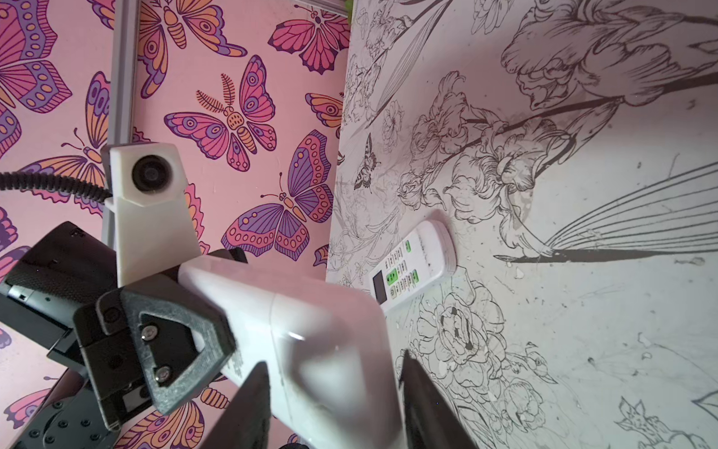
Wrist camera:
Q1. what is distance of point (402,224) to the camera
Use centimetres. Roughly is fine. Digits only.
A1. 37

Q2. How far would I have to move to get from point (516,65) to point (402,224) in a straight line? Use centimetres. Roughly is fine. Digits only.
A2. 19

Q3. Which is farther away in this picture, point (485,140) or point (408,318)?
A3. point (408,318)

